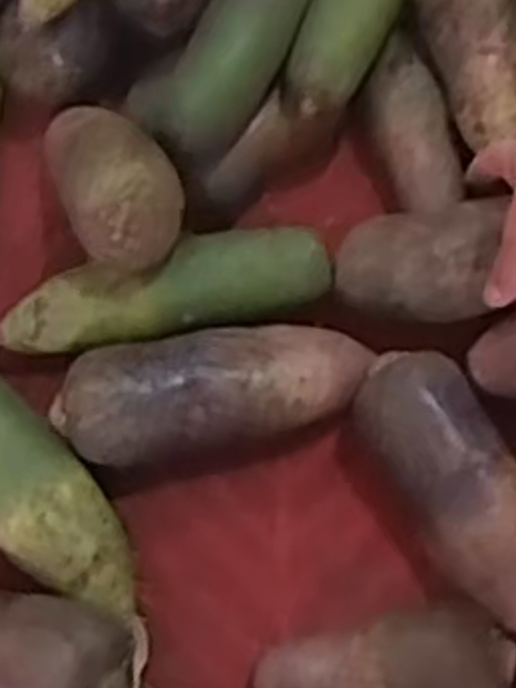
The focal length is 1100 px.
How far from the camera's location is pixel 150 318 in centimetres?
66.5

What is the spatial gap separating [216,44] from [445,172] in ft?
0.53

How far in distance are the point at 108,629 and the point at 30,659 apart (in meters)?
0.04

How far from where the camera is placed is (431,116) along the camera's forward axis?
0.70 meters

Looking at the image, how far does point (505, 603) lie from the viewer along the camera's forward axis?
59.6 cm

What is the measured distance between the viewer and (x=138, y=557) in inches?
25.08

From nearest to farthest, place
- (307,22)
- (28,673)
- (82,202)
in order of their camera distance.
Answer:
(28,673) → (82,202) → (307,22)

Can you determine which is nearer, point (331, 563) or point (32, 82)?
point (331, 563)

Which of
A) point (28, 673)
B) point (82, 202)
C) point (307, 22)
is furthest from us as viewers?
point (307, 22)

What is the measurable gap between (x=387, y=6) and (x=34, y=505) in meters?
0.37

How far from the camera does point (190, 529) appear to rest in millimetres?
653

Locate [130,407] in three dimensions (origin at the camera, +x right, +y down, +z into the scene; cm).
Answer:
(-7.2, 3.6, 61.5)

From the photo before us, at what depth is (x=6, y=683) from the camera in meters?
0.55

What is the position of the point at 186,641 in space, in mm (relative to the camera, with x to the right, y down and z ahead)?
(-41, 168, 621)

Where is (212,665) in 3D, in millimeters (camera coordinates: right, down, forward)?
(-26, 180, 617)

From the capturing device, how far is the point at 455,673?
570mm

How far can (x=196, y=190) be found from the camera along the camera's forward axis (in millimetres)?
691

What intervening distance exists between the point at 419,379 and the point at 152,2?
0.29 meters

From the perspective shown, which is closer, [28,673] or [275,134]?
[28,673]

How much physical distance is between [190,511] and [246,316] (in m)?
0.12

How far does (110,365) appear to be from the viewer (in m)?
0.62

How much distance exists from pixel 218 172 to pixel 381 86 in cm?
12.3
